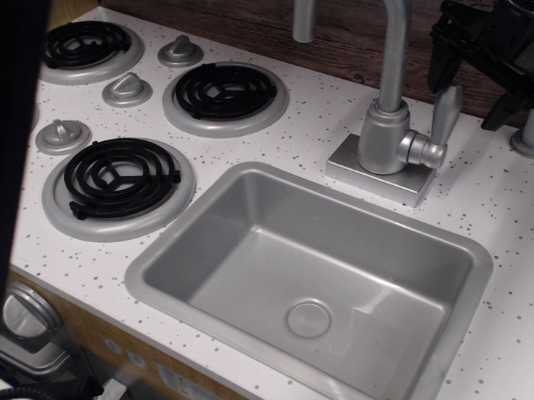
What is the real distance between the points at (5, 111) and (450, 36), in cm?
35.6
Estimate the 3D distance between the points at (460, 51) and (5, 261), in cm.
36.4
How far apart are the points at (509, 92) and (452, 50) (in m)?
0.052
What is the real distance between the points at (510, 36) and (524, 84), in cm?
4.0
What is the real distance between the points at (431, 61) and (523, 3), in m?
0.093
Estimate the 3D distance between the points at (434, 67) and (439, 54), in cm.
1.4
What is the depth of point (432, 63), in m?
0.441
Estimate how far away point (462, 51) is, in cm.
42.5
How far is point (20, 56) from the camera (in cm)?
12.9
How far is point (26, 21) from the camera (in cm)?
12.6
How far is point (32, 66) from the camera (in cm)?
13.2
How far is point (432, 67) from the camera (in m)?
0.444
